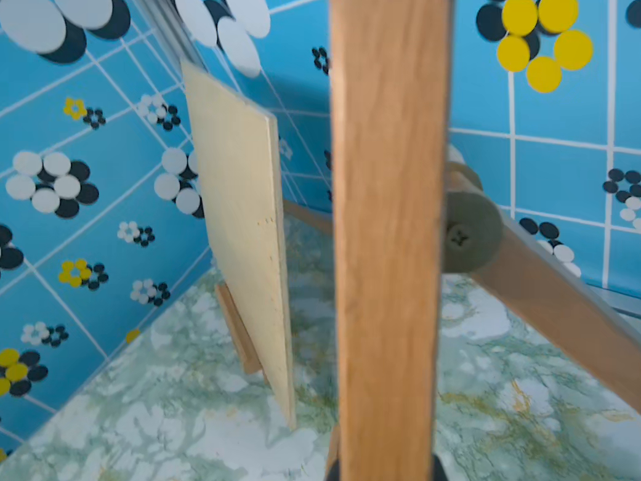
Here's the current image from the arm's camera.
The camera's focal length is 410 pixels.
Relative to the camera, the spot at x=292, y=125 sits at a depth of 0.689 m.
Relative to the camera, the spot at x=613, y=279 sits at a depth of 0.432 m.
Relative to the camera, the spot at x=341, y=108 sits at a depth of 0.051 m.
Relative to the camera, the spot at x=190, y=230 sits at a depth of 0.867 m.
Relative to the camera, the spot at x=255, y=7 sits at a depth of 0.575 m.
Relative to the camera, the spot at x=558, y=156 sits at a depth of 0.395 m.
